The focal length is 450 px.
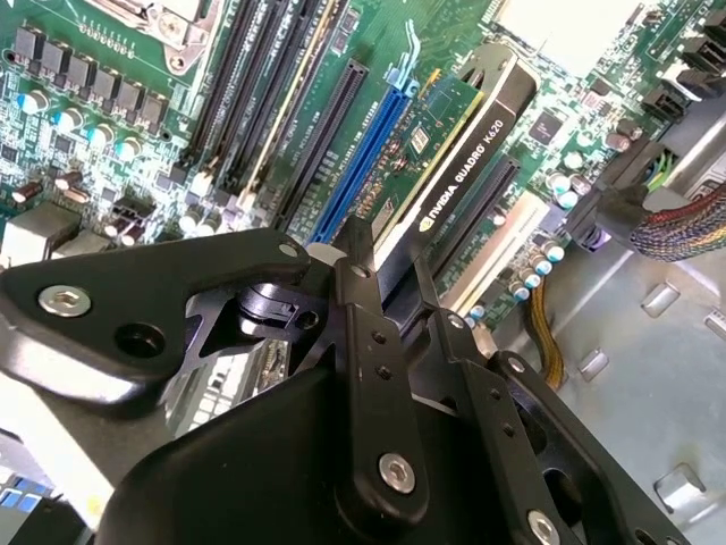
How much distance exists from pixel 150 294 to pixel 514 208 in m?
0.18

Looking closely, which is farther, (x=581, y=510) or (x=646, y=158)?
(x=646, y=158)

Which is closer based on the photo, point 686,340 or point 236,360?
point 686,340

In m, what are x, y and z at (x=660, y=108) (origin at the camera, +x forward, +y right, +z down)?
(0.193, 0.130, -0.071)

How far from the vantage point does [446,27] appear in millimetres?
182

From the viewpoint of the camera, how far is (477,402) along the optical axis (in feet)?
0.29

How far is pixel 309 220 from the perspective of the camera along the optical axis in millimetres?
222

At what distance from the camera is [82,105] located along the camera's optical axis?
0.19 m

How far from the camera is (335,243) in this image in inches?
5.67

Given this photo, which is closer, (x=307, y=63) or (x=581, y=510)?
(x=581, y=510)

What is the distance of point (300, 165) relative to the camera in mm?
207

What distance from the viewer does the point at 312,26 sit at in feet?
0.59

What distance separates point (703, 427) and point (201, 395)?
17.9cm

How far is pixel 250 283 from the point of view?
0.10 metres

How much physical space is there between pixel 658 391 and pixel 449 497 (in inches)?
5.17

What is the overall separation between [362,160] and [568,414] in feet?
0.46

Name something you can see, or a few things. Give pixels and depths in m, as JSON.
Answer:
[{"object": "gpu", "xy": [467, 134], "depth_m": 0.122}]

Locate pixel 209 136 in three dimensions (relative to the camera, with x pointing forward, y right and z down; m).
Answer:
(0.201, -0.069, -0.061)
